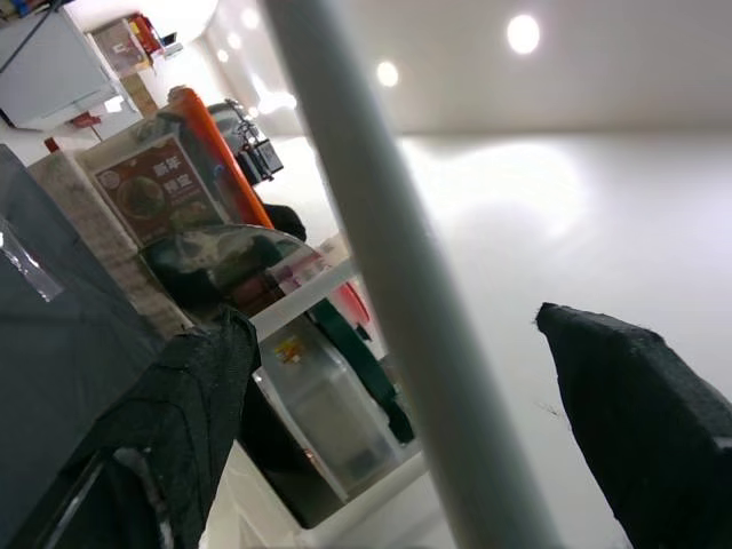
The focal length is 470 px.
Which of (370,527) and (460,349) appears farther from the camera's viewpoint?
(370,527)

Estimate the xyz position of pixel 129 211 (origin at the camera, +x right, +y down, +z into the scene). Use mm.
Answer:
(-523, -135, 1008)

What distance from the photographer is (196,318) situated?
1137mm

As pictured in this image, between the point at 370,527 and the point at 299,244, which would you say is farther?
the point at 299,244

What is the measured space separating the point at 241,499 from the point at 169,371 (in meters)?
0.627

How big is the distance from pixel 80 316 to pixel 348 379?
0.477 metres

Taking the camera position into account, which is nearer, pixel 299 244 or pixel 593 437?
pixel 593 437

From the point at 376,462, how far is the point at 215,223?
63.8 centimetres

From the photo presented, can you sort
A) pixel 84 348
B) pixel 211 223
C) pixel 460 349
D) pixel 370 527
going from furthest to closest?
pixel 211 223 → pixel 370 527 → pixel 84 348 → pixel 460 349

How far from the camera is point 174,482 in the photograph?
6.8 cm

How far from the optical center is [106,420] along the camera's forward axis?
67 millimetres

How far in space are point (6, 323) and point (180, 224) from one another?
73.5 centimetres

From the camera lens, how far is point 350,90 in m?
0.085

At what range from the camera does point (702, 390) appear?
0.222 ft

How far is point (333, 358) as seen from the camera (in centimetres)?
88.6

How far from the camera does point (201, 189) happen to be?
1.055 meters

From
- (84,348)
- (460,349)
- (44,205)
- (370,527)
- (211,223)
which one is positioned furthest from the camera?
(211,223)

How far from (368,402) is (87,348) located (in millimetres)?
553

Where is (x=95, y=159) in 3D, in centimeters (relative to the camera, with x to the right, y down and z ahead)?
(-57.6, -23.8, 97.1)

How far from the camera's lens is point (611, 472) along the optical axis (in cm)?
8.0

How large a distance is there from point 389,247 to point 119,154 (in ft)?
3.548

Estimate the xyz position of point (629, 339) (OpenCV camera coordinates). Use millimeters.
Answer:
(43, 11, 78)

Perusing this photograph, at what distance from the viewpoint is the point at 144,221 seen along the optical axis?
3.357ft
